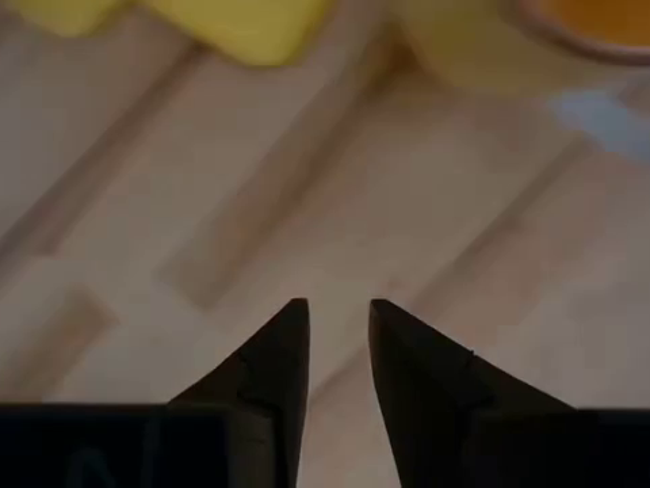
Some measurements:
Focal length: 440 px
Does `assert z(the mug at column 629, row 29) <= z(the white handle at column 631, row 134)` pass, with z the distance along the camera's optical axis?
Answer:
Yes
Starting at the middle of the photo, does the path to the white handle at column 631, row 134 head towards or away from the right border?
Answer:
Towards
First claim: the mug at column 629, row 29 is nearer the camera than the white handle at column 631, row 134. Second claim: the white handle at column 631, row 134 is nearer the camera than the mug at column 629, row 29. Which is false, the second claim or the first claim?
Answer:
The second claim
